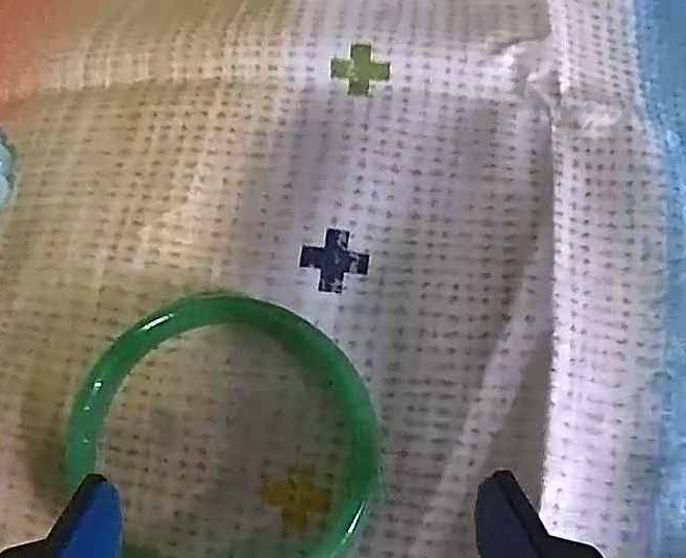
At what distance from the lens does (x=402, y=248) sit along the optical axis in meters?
0.158

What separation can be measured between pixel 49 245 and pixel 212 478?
0.082 m

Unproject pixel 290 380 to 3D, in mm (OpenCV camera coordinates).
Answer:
(-12, 23, 147)

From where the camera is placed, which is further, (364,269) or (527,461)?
(364,269)

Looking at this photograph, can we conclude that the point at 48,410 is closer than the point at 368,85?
Yes

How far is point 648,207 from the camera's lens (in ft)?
0.512

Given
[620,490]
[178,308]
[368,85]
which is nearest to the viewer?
[620,490]

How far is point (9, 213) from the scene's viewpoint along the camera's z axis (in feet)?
0.571

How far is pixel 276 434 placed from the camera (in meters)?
0.142

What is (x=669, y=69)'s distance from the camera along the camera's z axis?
173 mm

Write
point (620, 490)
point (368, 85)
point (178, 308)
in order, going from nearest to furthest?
point (620, 490), point (178, 308), point (368, 85)

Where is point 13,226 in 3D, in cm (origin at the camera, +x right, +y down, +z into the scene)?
(-9.7, -1.7, 17.2)

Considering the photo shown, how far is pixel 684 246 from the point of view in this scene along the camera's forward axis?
151 millimetres

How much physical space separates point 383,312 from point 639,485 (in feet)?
0.240

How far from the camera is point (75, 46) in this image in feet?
0.663

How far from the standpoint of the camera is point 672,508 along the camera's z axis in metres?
0.127

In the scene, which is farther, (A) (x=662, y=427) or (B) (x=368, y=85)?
(B) (x=368, y=85)

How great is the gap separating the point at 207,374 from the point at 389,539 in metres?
0.057

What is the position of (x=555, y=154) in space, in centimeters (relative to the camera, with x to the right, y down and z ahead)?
(5.7, -3.4, 16.4)

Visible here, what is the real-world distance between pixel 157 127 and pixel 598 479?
0.151m

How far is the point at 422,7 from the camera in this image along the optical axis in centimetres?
18.7

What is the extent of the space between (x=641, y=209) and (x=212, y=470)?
127 mm

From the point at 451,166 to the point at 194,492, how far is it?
0.341 ft
